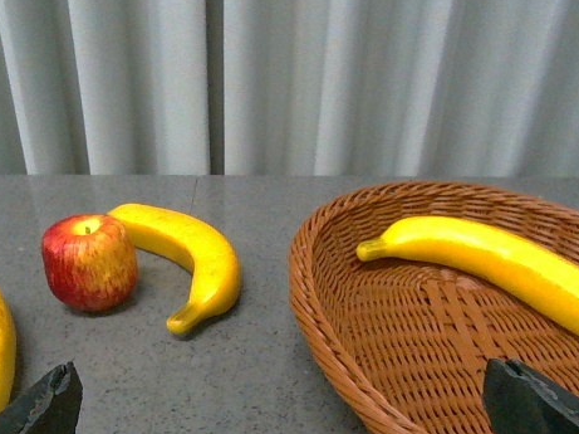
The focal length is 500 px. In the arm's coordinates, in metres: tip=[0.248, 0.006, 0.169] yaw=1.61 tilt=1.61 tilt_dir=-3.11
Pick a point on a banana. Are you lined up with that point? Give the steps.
Banana: at (503, 262)
Where the gripper would land, going straight down: below the picture
Error right in the picture ~ 0.195 m
Error up in the picture ~ 0.250 m
Picture right, in the arm's axes = (cos(yaw), sin(yaw)) = (cos(1.61), sin(1.61)) = (-0.039, 0.999)
Picture up, in the arm's axes = (-sin(yaw), cos(yaw)) = (-0.999, -0.039)
Move = error right * picture right + error up * picture up = 0.195 * (-0.039, 0.999) + 0.250 * (-0.999, -0.039) = (-0.257, 0.185) m
Goal = tip + move = (0.248, 0.006) + (-0.257, 0.185) = (-0.009, 0.191) m
Distance to move = sqrt((-0.257)**2 + 0.185**2) = 0.317 m
Lined up (within 0.02 m)? 0.317 >= 0.02, so no
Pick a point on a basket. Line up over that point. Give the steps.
Basket: at (389, 370)
Where the gripper would land, going straight down: below the picture
Error right in the picture ~ 0.091 m
Error up in the picture ~ 0.165 m
Picture right, in the arm's axes = (cos(yaw), sin(yaw)) = (cos(1.61), sin(1.61)) = (-0.039, 0.999)
Picture up, in the arm's axes = (-sin(yaw), cos(yaw)) = (-0.999, -0.039)
Move = error right * picture right + error up * picture up = 0.091 * (-0.039, 0.999) + 0.165 * (-0.999, -0.039) = (-0.168, 0.084) m
Goal = tip + move = (0.248, 0.006) + (-0.168, 0.084) = (0.080, 0.090) m
Distance to move = sqrt((-0.168)**2 + 0.084**2) = 0.188 m
Lined up to begin with (within 0.02 m)? 0.188 >= 0.02, so no
